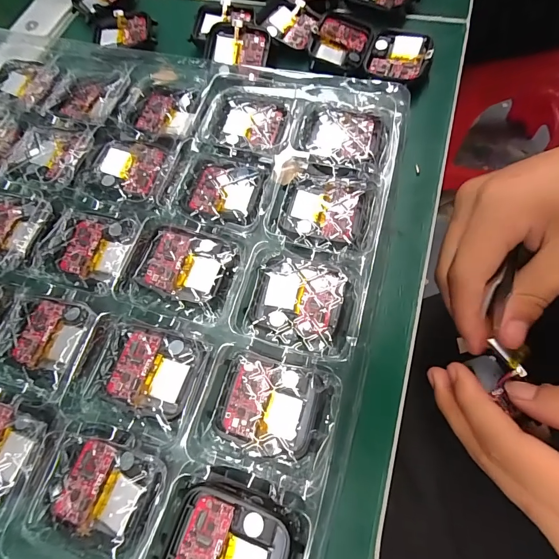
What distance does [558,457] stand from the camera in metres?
0.143

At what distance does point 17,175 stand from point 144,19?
5.89 inches

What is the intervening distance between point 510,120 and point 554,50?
0.522m

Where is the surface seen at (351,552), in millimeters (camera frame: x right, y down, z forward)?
(28, 106, 135)

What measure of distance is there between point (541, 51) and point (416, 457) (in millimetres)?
723

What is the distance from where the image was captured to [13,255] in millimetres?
177

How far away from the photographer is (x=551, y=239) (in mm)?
169

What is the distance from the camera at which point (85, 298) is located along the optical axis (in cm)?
16.3

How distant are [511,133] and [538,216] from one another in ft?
3.807

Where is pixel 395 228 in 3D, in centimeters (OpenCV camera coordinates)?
(6.2, -2.7, 18.7)

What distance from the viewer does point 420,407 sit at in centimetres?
22.8

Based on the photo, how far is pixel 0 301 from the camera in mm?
169

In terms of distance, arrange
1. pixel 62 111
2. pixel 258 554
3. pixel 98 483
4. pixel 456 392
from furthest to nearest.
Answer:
1. pixel 62 111
2. pixel 456 392
3. pixel 98 483
4. pixel 258 554

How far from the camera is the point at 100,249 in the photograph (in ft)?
0.611

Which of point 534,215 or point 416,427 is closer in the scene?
point 534,215

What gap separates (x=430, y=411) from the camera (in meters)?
0.226

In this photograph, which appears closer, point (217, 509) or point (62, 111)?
point (217, 509)

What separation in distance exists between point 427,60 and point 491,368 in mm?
189

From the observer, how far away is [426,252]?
0.179 m

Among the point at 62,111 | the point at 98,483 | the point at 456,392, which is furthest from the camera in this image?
the point at 62,111

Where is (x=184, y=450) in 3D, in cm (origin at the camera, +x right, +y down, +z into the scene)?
(-3.8, 6.9, 13.9)

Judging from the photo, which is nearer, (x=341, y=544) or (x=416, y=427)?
(x=341, y=544)

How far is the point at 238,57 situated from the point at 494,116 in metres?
1.156
